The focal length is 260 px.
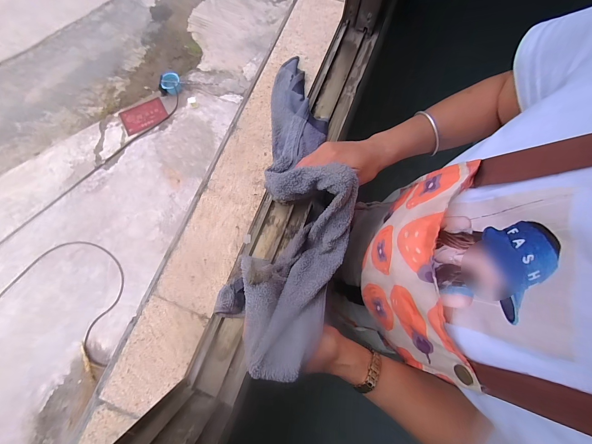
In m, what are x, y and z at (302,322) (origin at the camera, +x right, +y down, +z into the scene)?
(0.007, 0.112, 0.291)

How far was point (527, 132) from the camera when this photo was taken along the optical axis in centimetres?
20.6

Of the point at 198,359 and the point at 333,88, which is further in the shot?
the point at 333,88

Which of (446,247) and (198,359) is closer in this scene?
(446,247)

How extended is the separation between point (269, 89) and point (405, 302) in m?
0.399

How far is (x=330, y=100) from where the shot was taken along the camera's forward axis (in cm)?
44.6

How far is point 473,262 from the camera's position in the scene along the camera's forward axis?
0.722 feet

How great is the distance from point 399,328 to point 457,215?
0.154 metres

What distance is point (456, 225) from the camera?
24.0 cm

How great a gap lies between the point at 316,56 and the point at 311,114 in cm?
13.2

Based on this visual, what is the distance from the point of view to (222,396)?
341 millimetres

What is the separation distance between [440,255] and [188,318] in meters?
0.331

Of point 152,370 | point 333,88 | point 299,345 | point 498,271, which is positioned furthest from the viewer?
point 333,88

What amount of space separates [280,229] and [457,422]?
31.1cm

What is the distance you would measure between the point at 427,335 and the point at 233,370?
253mm

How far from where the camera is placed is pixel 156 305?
37.4 cm

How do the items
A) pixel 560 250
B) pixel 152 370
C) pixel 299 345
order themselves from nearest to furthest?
pixel 560 250 → pixel 299 345 → pixel 152 370

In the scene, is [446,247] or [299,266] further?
[299,266]

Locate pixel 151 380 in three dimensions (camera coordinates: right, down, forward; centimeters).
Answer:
(-19.3, 21.2, 35.1)

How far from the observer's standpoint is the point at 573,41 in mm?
224

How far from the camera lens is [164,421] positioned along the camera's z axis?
265mm

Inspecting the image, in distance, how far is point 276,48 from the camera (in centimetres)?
47.8

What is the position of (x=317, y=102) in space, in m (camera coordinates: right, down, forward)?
(0.037, -0.204, 0.446)
